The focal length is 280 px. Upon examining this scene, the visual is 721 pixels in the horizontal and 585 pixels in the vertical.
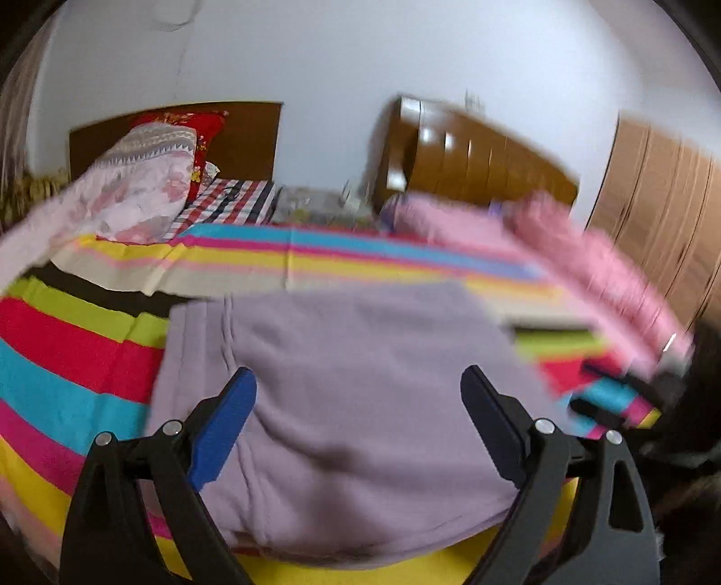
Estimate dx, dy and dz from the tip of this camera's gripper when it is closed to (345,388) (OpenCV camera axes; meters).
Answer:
(-0.008, 0.028, 0.058)

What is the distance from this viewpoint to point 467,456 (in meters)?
0.163

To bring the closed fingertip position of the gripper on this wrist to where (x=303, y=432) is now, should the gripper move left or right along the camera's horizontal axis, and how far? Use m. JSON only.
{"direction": "left", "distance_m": 0.032}

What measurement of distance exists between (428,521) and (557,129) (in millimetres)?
2773

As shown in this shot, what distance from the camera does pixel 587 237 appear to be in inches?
44.60

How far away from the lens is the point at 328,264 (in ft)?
1.465

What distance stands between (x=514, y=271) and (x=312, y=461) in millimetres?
674

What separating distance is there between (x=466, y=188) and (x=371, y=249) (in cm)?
145.7

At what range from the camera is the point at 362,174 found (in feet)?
5.306

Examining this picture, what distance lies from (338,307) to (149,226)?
799 mm

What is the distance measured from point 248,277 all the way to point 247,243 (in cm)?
11.2

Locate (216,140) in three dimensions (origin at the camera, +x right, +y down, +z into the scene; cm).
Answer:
(-78.9, -88.4, 122.6)

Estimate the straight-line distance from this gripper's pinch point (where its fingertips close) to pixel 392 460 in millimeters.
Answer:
74

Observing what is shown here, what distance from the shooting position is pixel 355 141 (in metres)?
1.480

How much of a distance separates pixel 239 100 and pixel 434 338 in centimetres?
162.8

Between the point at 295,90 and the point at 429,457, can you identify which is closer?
the point at 429,457

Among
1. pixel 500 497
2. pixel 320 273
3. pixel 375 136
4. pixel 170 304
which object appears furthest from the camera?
pixel 375 136

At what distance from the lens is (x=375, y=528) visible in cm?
11.5

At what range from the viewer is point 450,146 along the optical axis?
4.879 feet

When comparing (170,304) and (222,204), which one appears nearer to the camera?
(170,304)

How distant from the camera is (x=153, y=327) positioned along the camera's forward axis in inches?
9.93

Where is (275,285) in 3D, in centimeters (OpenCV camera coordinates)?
(-11.1, -1.7, 36.7)

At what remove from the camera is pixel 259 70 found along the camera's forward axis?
3.530 ft

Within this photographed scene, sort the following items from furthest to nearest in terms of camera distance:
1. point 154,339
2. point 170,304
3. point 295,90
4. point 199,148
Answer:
1. point 295,90
2. point 199,148
3. point 170,304
4. point 154,339

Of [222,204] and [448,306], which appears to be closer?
[448,306]

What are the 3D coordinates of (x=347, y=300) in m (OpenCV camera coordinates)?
(-0.010, 0.001, 0.264)

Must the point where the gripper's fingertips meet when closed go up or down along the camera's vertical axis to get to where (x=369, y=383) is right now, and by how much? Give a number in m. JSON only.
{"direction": "down", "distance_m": 0.027}
